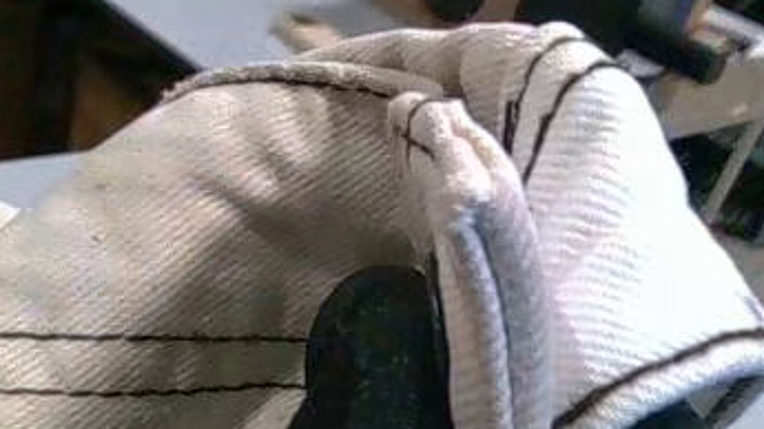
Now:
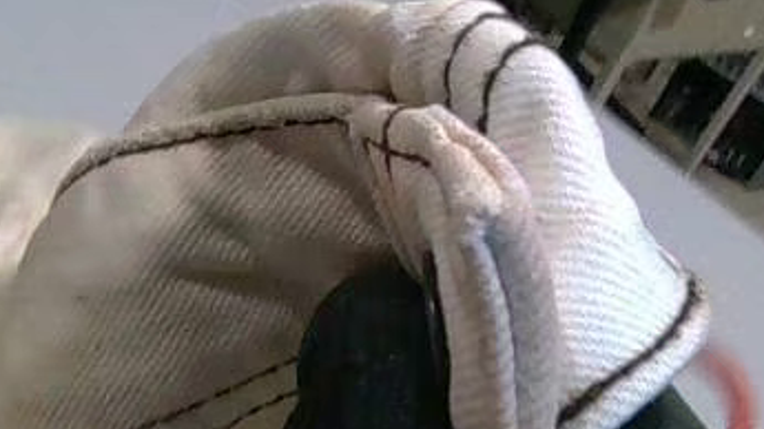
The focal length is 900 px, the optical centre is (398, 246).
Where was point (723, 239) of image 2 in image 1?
hidden
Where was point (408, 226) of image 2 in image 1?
on the gripper
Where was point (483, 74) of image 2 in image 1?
on the gripper
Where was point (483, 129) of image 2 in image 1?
on the gripper
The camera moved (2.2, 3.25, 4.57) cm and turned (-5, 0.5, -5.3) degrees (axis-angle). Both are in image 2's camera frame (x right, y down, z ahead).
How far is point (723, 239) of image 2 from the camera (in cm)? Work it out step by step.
Match in image 1: hidden, so can't triangulate
Estimated depth ≈ 62.2 cm
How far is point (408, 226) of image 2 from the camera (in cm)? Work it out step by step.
Match in image 1: it moves with the camera, so can't triangulate
Estimated depth ≈ 7.6 cm
